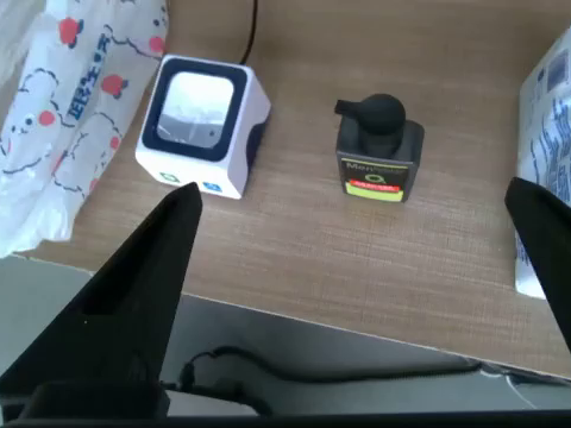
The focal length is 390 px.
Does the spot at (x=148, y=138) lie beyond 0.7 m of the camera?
no
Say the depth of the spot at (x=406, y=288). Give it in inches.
about 14.3 in
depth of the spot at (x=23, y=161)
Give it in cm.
about 38.7 cm
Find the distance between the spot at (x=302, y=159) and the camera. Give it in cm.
about 42.4 cm
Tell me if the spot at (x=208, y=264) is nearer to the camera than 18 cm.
no
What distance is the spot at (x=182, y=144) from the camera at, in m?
about 0.379 m
